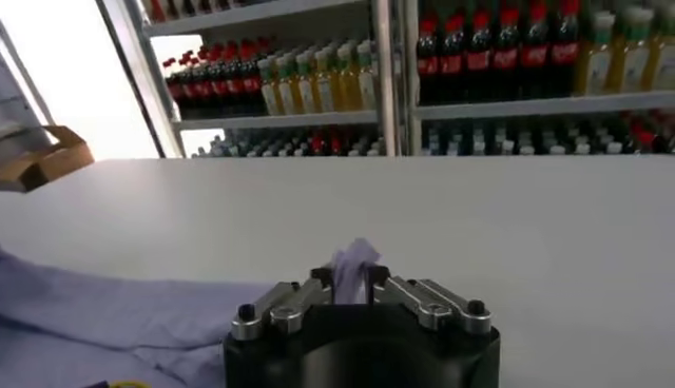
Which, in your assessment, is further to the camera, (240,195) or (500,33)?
(500,33)

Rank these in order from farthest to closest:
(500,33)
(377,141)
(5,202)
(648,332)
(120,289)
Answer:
(377,141) > (500,33) > (5,202) > (120,289) > (648,332)

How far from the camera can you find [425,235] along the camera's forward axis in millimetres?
423

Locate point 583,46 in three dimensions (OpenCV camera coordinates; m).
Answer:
(0.625, -0.391, 0.894)

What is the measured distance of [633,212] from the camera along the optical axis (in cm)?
39.7

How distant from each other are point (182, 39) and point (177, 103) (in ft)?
1.817

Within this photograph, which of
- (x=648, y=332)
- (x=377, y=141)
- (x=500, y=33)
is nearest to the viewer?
(x=648, y=332)

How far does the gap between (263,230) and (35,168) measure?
2.706 meters

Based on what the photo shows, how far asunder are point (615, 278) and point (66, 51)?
2989 millimetres

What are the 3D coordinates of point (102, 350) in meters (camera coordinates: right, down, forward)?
(-0.236, 0.151, 0.343)

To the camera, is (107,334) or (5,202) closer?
(107,334)

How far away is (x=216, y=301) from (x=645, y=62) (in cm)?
109.7

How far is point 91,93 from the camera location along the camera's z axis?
236.5 centimetres

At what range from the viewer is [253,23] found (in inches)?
56.34

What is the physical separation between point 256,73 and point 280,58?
0.344 ft

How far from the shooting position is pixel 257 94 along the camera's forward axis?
1.263m

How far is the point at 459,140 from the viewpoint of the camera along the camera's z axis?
3.889 feet

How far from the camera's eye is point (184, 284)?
41.1 cm

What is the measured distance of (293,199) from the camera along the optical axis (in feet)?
1.803

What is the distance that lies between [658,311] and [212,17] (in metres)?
1.330

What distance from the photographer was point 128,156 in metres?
2.551

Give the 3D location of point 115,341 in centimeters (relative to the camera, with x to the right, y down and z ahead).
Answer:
(-22.6, 14.3, 34.7)

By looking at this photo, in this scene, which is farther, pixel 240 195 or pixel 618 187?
pixel 240 195
